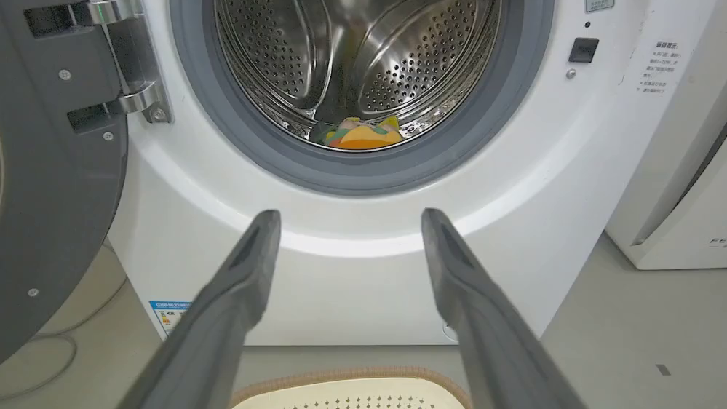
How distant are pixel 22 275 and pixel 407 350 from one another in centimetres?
50.9

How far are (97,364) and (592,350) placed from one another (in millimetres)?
833

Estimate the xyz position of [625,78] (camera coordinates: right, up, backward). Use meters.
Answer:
(0.245, 0.118, -0.327)

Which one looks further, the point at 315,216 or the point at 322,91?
the point at 322,91

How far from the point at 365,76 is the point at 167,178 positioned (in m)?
0.467

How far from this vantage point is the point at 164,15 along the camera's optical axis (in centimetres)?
30.4

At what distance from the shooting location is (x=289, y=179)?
40.4cm

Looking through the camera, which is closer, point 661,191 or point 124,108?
point 124,108

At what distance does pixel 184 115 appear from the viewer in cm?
35.7

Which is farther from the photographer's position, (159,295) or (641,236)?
(641,236)

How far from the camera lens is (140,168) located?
0.369 metres

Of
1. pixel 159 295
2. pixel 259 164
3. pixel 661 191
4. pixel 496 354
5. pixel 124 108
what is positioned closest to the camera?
pixel 496 354

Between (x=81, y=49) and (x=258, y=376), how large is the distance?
490 mm

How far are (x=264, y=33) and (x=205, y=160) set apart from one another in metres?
0.385

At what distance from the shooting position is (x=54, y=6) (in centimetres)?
24.1

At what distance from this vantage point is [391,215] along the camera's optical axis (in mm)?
439

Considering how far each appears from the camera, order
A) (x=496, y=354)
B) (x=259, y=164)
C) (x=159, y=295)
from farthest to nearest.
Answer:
(x=159, y=295) → (x=259, y=164) → (x=496, y=354)

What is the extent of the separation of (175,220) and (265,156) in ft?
0.440

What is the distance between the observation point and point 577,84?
1.143ft

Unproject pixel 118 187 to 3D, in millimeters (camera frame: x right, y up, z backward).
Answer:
(-227, 16, -322)

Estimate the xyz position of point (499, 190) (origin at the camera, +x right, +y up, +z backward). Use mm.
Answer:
(159, 17, -420)

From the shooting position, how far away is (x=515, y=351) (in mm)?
62

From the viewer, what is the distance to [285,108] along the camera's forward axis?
2.392 feet
